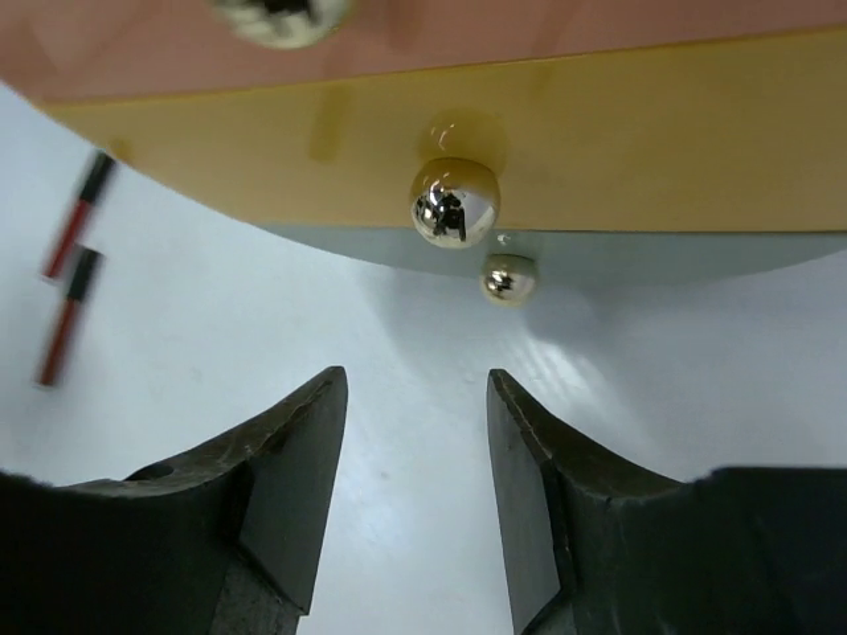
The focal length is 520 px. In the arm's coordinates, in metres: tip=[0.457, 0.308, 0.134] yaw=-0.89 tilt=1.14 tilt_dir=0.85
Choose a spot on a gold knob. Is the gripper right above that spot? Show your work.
Gold knob: at (454, 200)
Going straight down, the gripper lands at: (505, 403)
Offset right in the picture ≈ 0.024 m (as if seen from straight overhead; perspective puts the point's pixel left of the landing spot)
Offset up in the picture ≈ 0.037 m
Picture right, in the arm's axes = (cos(yaw), sin(yaw)) = (cos(-0.89), sin(-0.89)) = (0.629, -0.777)
Picture up, in the arm's axes = (-sin(yaw), cos(yaw)) = (0.777, 0.629)
Move = offset right · picture right + offset up · picture up = 0.024 · (0.629, -0.777) + 0.037 · (0.777, 0.629) = (0.044, 0.005) m
New position = tip + move = (0.457, 0.308) + (0.044, 0.005) = (0.501, 0.313) m
Length of the move = √(0.044² + 0.005²) = 0.044 m
Lined up (within 0.02 m)? 0.044 ≥ 0.02, so no
